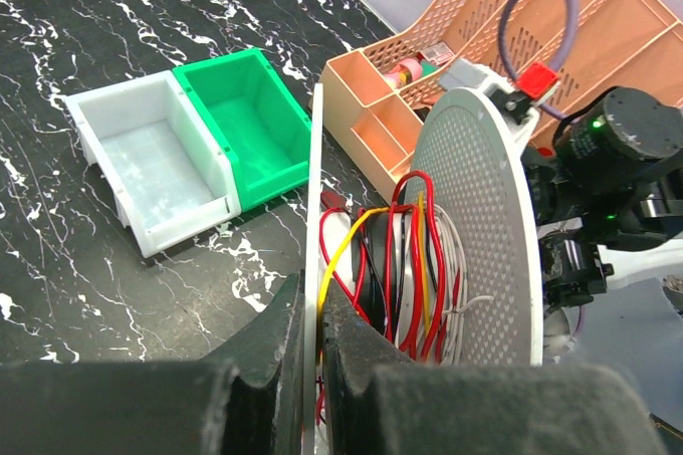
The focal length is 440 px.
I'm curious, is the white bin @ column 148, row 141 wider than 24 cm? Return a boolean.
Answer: False
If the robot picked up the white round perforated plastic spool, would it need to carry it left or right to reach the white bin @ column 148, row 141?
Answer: Left.
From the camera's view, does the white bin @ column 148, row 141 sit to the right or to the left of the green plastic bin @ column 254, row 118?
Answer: Left.
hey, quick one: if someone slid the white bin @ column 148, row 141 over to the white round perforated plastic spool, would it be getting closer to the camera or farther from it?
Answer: Closer.
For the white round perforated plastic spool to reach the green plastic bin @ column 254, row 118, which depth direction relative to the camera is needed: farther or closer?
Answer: Farther.
